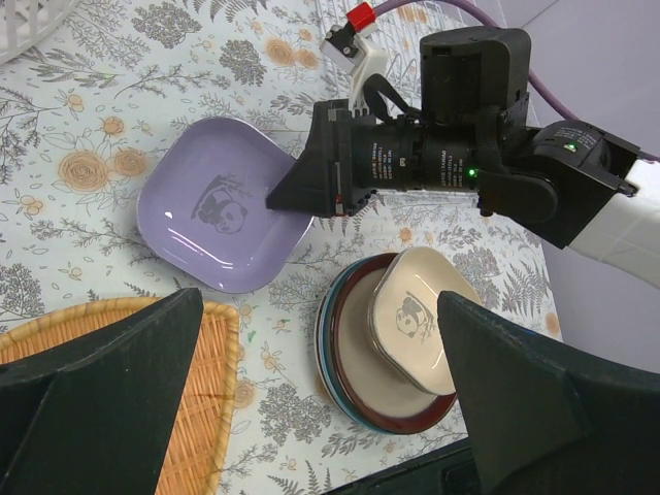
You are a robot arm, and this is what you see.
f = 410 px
The orange woven triangular tray seen at (200, 433) is at a depth of 34.7 cm.
For the lilac dish seen at (204, 219), the width is 14.7 cm.
In this image, the depth of the white slotted oval basket seen at (31, 20) is roughly 34.7 cm.
The direct distance between the orange woven triangular tray seen at (200, 433) and the cream rounded-square dish seen at (402, 311) works out to 24.9 cm.
A straight line from the white slotted oval basket seen at (31, 20) to the lilac dish seen at (204, 219) would be 22.3 cm long.
